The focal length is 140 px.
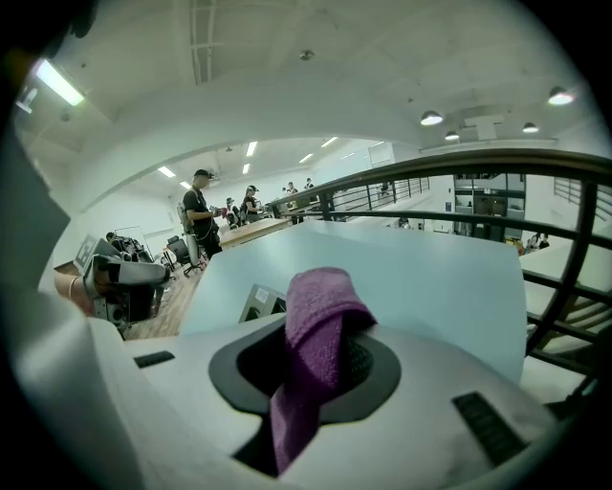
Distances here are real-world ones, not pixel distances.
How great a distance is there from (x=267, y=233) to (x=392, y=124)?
14.895 feet

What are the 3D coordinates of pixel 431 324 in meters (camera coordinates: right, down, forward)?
(0.189, 0.125, 0.160)

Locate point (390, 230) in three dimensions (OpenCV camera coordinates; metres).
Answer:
(0.355, -0.051, 0.561)

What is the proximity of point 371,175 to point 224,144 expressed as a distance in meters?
2.529

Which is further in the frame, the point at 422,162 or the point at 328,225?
the point at 328,225

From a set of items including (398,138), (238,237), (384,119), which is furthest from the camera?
(398,138)

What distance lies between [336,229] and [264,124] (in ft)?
8.239

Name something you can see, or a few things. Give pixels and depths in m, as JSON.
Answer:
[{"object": "cloth", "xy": [315, 325], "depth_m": 0.073}]

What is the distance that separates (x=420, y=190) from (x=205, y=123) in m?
7.066

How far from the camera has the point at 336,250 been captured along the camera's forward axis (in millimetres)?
526

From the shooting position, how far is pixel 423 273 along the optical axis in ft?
0.898

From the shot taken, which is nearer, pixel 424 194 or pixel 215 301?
pixel 215 301

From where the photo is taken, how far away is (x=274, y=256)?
610mm

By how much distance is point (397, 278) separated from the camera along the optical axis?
0.288 metres

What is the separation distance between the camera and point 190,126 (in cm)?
154.6

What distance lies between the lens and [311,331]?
0.073 metres

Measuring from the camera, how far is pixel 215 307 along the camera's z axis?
345mm

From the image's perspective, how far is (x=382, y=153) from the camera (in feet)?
14.870
